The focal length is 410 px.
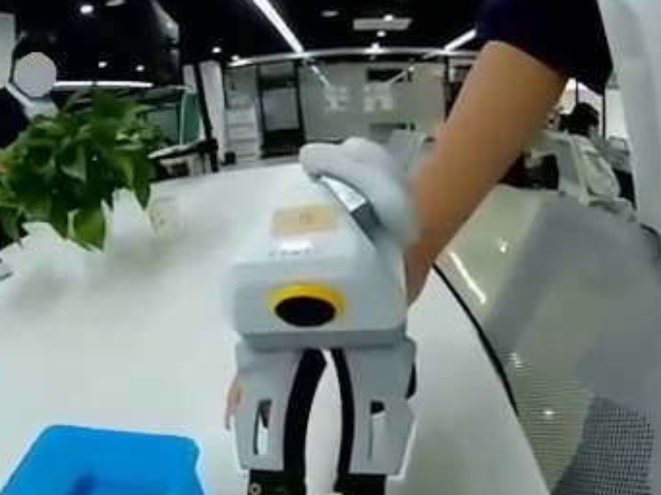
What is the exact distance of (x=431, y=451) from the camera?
0.258 meters

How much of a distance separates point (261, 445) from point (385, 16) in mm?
5916

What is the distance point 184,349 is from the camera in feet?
1.329

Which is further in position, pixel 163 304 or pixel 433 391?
pixel 163 304

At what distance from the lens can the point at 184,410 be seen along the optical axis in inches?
12.21

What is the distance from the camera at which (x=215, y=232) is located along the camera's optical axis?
2.741 feet

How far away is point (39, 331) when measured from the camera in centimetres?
45.5

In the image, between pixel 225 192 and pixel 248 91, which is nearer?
pixel 225 192

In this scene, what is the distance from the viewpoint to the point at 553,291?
1.108 feet

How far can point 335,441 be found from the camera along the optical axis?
0.902 feet

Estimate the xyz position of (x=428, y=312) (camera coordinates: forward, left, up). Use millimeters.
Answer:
(457, -113, -72)

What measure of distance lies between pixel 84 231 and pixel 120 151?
143 millimetres

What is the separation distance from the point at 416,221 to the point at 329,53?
19.539ft

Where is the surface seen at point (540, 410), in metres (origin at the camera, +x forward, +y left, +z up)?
(0.295, -0.183, -0.130)

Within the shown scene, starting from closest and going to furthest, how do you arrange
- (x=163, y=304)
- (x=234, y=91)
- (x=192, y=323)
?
(x=192, y=323)
(x=163, y=304)
(x=234, y=91)

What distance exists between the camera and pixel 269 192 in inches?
47.74

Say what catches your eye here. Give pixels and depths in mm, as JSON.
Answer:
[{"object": "potted plant", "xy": [62, 171], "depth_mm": 518}]

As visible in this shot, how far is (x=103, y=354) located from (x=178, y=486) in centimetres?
27.6
